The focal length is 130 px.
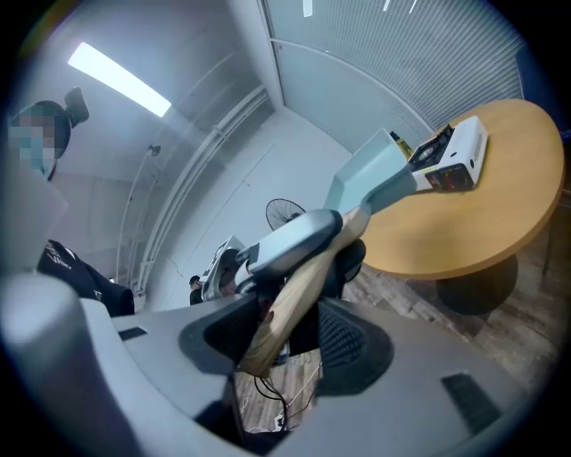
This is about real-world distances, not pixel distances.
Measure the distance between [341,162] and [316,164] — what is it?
36.8 cm

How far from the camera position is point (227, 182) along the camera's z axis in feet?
7.275

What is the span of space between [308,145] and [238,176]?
4.152ft

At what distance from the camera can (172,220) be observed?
6.734 ft

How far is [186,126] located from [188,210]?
5.043ft

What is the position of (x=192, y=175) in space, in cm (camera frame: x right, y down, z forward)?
(-154.5, -85.9, 186.6)

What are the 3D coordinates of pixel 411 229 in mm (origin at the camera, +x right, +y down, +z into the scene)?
(370, 6, 314)

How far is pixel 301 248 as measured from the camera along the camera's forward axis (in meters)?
0.092

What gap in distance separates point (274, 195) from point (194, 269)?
2202mm

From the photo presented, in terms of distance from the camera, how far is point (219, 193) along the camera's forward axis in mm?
2252

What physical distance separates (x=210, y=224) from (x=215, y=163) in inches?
44.91

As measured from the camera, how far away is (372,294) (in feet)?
3.598

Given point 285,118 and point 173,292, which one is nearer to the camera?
point 285,118

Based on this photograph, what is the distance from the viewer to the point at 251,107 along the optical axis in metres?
1.702

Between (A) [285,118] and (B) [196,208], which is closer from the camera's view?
(A) [285,118]

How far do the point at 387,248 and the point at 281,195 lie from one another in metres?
1.844

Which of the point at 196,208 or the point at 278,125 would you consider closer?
the point at 278,125

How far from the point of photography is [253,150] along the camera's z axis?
2.106m

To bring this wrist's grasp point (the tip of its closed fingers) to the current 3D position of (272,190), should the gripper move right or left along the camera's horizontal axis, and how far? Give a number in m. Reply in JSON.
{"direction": "left", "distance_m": 0.215}

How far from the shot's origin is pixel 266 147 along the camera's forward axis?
206.3 centimetres

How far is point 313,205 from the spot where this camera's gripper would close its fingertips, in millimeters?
1946

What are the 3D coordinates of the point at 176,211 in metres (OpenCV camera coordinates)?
(-1.989, -0.284, 2.026)

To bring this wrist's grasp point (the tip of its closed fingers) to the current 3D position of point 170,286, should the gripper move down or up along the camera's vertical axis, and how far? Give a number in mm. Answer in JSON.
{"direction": "down", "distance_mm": 1379}

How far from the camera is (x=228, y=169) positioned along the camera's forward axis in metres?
2.196

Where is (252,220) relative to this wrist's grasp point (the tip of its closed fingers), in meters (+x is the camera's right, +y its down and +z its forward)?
(-0.568, -0.166, 2.094)
